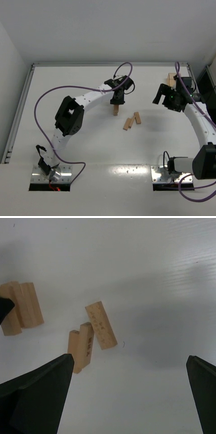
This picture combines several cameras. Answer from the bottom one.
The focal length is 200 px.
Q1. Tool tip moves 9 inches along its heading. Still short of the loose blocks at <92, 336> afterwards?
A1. No.

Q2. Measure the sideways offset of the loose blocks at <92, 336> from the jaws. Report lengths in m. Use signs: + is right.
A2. -0.062

